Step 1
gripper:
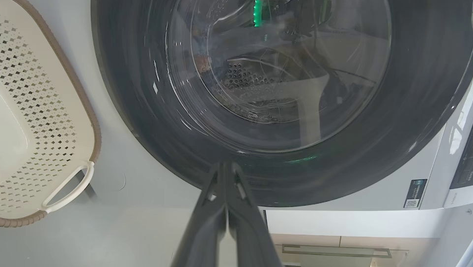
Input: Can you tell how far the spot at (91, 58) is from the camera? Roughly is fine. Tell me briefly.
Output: Somewhere near 364 mm.
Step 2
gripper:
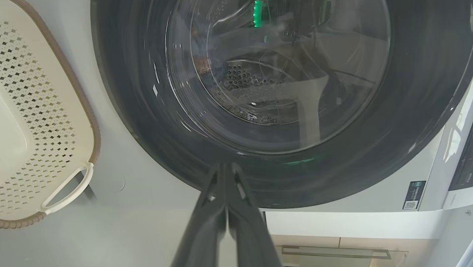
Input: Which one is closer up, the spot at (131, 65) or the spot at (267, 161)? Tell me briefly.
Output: the spot at (131, 65)
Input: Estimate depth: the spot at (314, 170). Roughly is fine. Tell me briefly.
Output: 376 mm, roughly.
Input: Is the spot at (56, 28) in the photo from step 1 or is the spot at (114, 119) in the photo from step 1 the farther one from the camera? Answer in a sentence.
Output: The farther one is the spot at (114, 119) in the photo from step 1.
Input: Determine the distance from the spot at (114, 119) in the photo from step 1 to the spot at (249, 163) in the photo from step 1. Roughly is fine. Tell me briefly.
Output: 251 mm
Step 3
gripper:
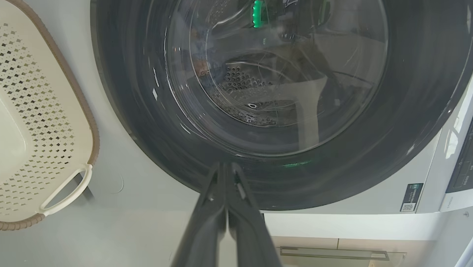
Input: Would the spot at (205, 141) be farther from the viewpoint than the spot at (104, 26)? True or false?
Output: True
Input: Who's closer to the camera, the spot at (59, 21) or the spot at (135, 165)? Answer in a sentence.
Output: It looks like the spot at (59, 21) is nearer.
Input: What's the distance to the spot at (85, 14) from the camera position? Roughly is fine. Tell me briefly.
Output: 331 mm from the camera.
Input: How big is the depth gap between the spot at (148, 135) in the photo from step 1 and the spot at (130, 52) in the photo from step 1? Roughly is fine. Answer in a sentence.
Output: The spot at (148, 135) in the photo from step 1 sits 57 mm further back.
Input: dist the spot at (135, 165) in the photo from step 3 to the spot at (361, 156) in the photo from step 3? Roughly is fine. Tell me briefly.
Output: About 401 mm.
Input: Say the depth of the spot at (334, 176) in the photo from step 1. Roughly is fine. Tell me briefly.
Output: Roughly 372 mm.
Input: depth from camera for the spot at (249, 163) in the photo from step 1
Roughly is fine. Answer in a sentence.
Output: That's 401 mm.
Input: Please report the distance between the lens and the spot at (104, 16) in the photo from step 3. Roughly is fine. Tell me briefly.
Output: 292 mm.
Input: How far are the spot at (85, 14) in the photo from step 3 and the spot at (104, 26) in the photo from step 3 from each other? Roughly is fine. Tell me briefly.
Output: Roughly 68 mm in a straight line.
